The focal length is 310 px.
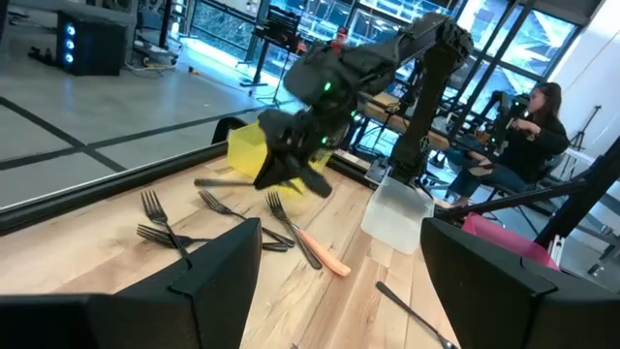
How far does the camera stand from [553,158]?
87.67 inches

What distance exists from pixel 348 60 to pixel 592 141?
474.6cm

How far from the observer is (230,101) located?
12.040 feet

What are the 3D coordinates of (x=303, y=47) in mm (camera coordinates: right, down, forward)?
(-121, -1662, 3988)

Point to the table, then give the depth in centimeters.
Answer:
[339, 290], 44.6 centimeters

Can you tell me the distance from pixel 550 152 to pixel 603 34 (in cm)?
269.1

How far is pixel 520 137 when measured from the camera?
220.3 centimetres

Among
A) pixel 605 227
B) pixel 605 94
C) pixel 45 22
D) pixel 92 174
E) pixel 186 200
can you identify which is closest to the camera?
pixel 186 200

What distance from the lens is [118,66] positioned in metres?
3.043

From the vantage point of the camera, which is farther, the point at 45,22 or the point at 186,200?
the point at 45,22

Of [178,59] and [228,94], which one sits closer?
[228,94]

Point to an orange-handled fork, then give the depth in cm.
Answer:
[320, 253], 49.0 cm

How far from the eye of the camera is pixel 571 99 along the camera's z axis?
152.15 inches

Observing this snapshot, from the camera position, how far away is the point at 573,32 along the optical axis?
151.08 inches

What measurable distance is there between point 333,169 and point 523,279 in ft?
2.538

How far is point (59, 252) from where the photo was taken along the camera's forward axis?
1.104 feet

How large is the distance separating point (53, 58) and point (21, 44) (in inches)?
11.76

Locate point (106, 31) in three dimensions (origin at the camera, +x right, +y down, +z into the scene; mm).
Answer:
(-1843, -1299, 2761)

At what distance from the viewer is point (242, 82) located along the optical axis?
14.496 feet

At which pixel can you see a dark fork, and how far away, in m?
(223, 181), 0.585 m
